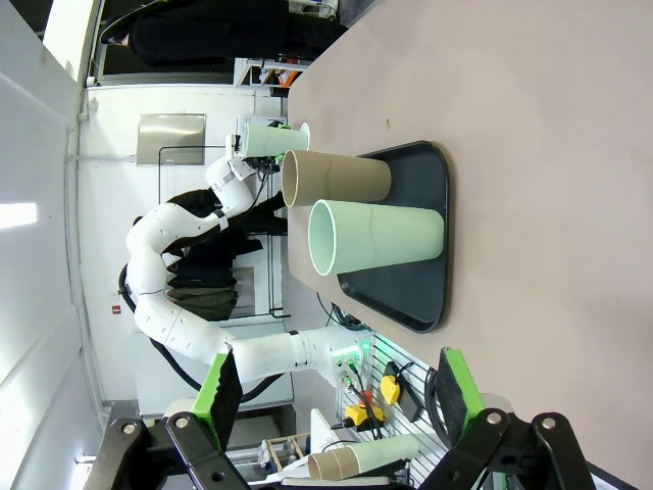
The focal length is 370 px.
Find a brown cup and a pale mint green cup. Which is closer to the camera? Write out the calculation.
Brown cup: at (313, 176), depth ≈ 50.7 cm
Pale mint green cup: at (352, 235), depth ≈ 39.2 cm
Depths: 39.2 < 50.7
Closer: pale mint green cup
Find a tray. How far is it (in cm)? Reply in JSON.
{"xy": [406, 293], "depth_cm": 54.9}
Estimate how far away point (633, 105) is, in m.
0.208
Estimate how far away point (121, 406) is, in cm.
383.6
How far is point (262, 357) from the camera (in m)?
0.894
